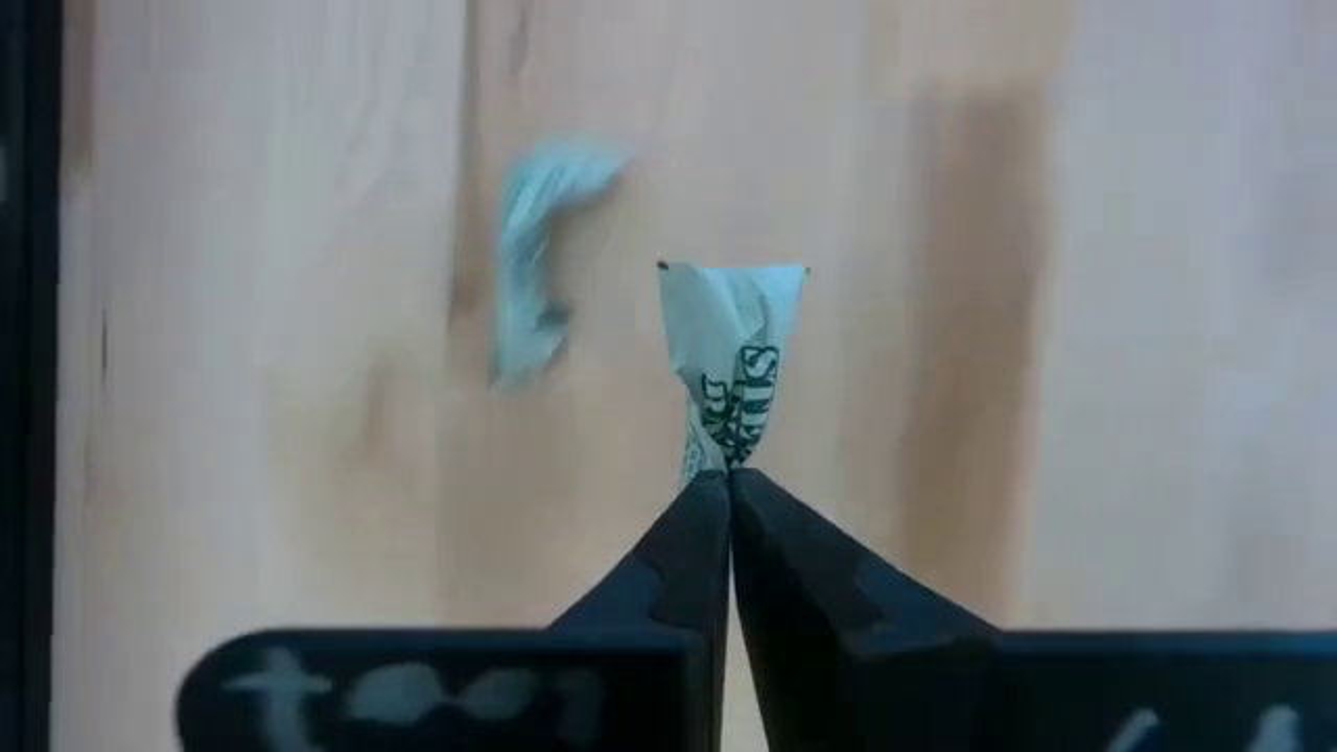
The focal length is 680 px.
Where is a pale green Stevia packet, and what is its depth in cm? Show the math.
Pixel: (732, 306)
Endpoints: (733, 268), (733, 466)
Size in pixels = 466 - 268 = 198 px
Actual size ≈ 3.0 cm
Distance from the camera = focal length · actual size / size in pixels = 680 · 3.0 / 198 = 10.3 cm
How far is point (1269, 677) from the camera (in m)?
0.04
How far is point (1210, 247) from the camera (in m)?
0.14
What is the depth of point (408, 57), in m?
0.15
